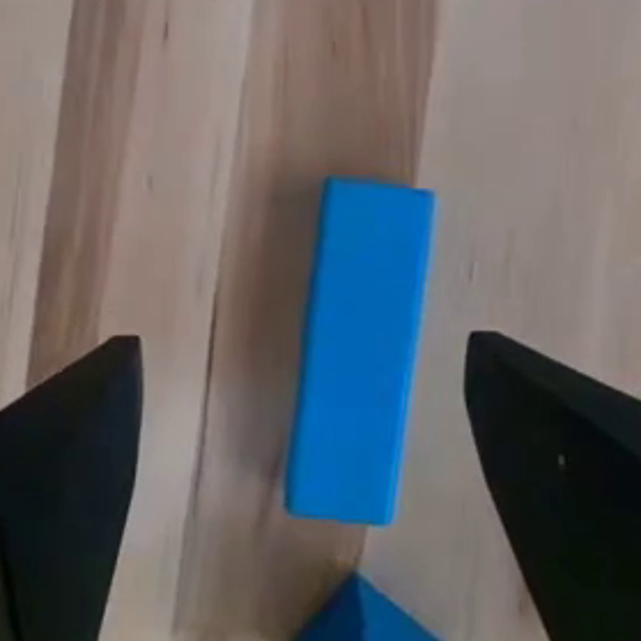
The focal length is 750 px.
[INFO] breadth of the blue bar: 0.025 m.
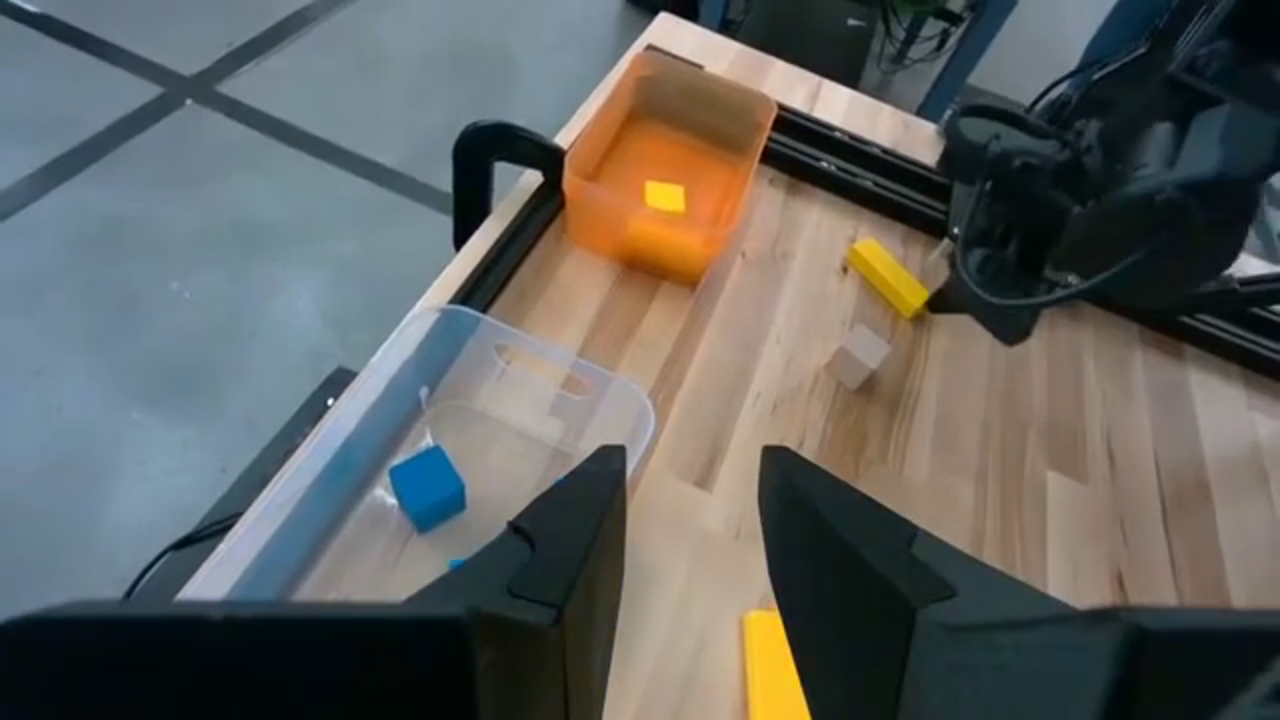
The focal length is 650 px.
[INFO] breadth of the blue cube at (425, 487): 0.033 m.
